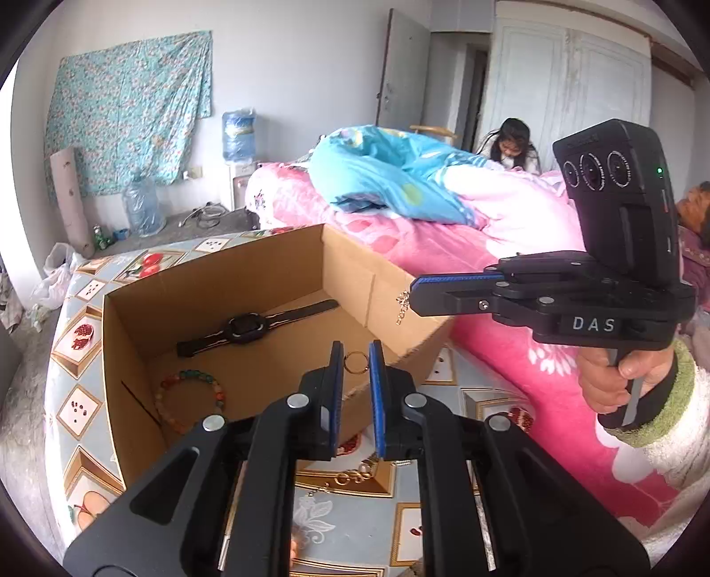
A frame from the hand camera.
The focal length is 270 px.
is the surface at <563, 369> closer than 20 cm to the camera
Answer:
No.
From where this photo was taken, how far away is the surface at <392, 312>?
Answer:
31.8 cm.
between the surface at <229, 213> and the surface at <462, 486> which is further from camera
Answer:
The surface at <229, 213>.
